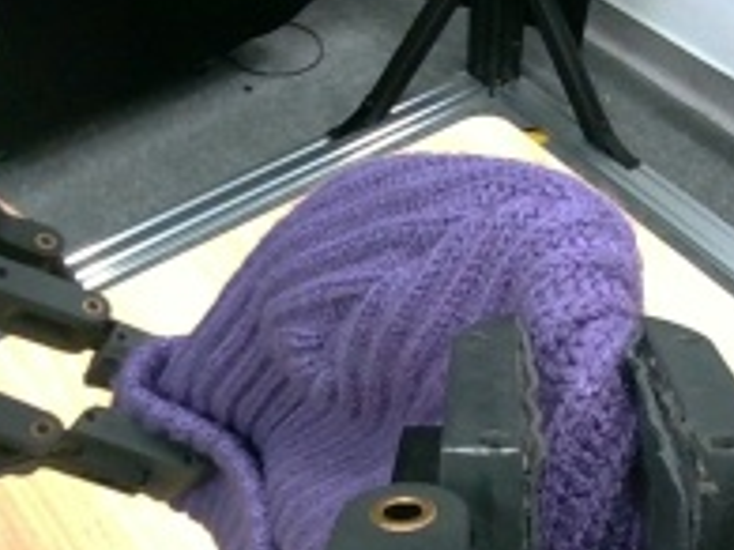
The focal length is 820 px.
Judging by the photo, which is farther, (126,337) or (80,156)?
(80,156)

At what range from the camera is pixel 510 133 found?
615 mm

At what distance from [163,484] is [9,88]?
1.394 meters

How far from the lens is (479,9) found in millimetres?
1518

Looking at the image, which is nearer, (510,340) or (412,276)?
(510,340)

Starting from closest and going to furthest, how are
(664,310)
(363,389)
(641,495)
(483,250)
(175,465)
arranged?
(641,495) → (483,250) → (363,389) → (175,465) → (664,310)

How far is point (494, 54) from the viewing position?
1566 millimetres

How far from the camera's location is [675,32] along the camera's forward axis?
1586 millimetres

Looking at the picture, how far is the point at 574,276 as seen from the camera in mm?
115

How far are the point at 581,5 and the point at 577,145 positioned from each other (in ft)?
0.802

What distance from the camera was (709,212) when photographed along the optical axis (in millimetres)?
1368

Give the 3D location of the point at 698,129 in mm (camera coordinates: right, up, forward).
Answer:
(642, 284, 1523)

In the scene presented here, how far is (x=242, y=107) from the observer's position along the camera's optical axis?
170.3cm

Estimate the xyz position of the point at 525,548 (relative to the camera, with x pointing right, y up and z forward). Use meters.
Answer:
(0.015, -0.026, 0.075)

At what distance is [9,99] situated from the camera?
148.6 centimetres

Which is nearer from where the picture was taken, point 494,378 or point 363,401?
point 494,378

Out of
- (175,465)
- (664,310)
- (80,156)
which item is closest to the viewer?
(175,465)

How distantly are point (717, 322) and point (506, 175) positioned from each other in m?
0.386

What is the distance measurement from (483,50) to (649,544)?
1.576 metres

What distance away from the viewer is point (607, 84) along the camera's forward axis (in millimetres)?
1634

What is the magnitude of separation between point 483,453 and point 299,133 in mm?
1591

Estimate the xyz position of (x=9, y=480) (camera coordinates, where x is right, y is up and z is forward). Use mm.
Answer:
(-184, -109, 459)

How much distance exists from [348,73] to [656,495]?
1731 millimetres
